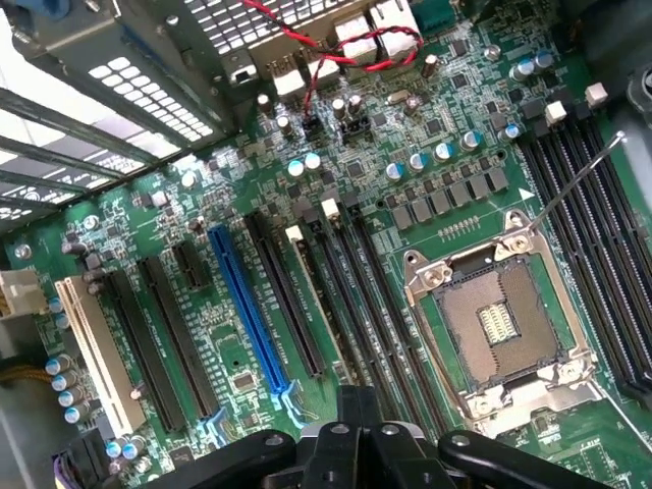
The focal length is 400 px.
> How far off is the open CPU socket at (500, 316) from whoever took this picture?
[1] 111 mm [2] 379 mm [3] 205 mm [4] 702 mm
3
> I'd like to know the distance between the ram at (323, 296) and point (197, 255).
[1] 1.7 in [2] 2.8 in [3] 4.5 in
2
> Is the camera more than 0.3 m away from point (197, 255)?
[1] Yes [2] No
2
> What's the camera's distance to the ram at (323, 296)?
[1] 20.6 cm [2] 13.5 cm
1
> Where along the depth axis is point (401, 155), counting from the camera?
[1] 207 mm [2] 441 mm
1
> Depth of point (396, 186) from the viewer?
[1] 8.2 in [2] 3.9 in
1
